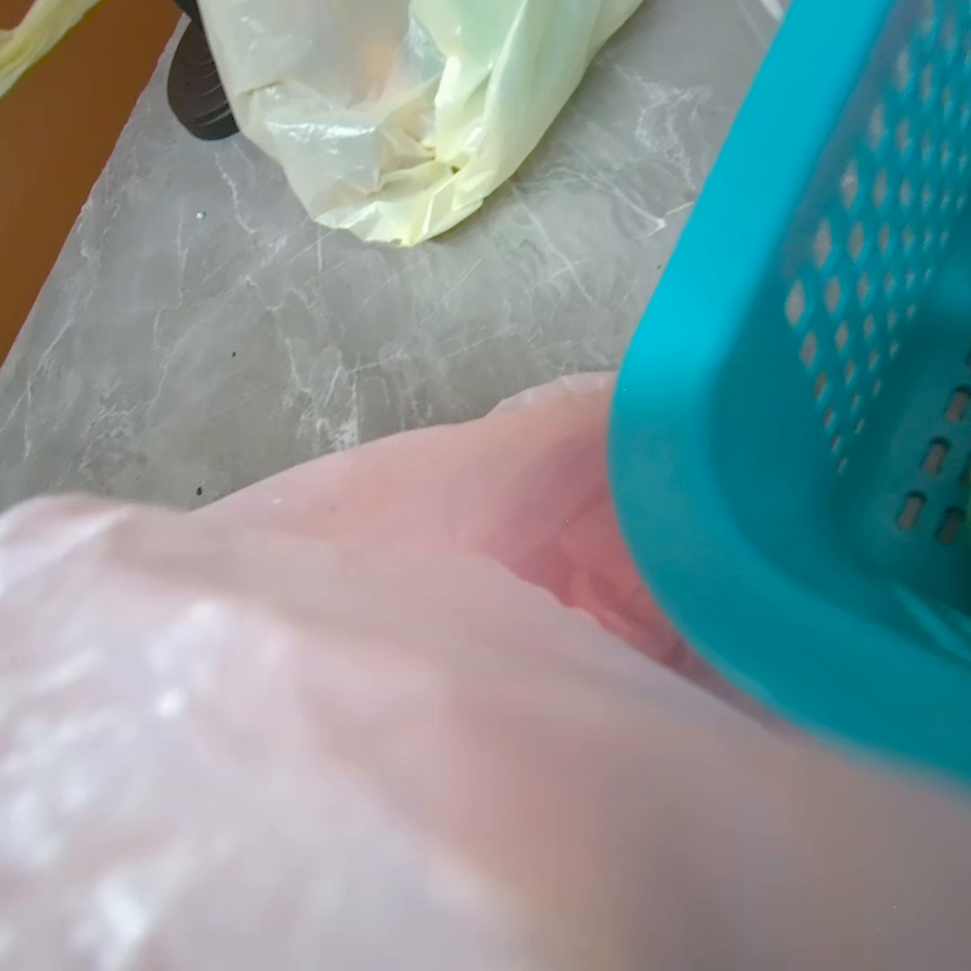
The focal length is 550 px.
Work out how far left or right the bag at (x=400, y=103) is from the claw. In centimeters, please. 4.5 left
Work out how far left or right the teal basket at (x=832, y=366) is from the claw. In centimeters, please. 6.9 right
I want to know how far the bag at (x=400, y=103) is from the camera. In centimeters, please. 20.8
How deep is the teal basket relative to the fingertips, in the gripper's pointing direction? In centimeters, please. 5.5
